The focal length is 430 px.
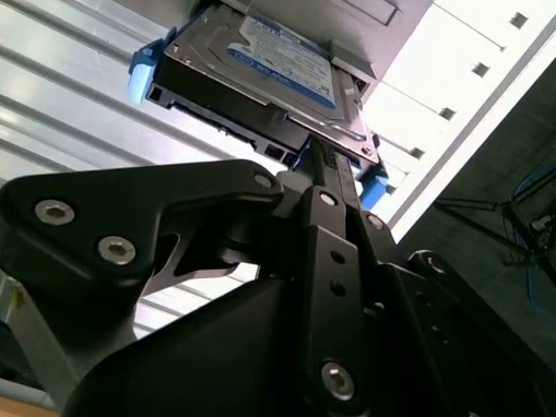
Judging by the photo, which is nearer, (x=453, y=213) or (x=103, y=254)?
(x=103, y=254)

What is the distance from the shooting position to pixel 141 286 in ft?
0.245

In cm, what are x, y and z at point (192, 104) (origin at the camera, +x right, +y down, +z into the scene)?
(-3.5, -4.3, 17.7)

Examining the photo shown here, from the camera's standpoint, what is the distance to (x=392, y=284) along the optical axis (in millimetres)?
95

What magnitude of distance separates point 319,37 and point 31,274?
26.6 centimetres

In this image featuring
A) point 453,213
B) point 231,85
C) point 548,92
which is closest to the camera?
point 231,85

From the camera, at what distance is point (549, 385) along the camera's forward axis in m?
0.087

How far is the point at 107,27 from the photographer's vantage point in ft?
1.013

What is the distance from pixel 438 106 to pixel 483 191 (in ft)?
3.449

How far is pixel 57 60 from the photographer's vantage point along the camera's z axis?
1.062ft

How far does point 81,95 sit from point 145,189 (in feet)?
0.947

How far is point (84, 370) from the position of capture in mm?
67

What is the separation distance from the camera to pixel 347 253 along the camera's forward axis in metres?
0.098

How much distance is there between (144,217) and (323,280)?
37 mm

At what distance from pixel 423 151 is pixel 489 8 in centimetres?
11.4

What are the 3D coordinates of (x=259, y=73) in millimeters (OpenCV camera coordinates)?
(-8, -61, 193)

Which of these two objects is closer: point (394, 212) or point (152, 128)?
point (152, 128)

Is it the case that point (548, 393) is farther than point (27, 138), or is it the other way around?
point (27, 138)

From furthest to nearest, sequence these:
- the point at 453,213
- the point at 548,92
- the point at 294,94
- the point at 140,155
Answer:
the point at 453,213 > the point at 548,92 > the point at 140,155 > the point at 294,94

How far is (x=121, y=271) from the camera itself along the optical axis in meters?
0.072

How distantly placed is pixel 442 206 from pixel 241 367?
4.315 feet

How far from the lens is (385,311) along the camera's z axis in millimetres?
95

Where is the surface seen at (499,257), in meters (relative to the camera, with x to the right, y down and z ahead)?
(0.734, 0.161, 1.403)
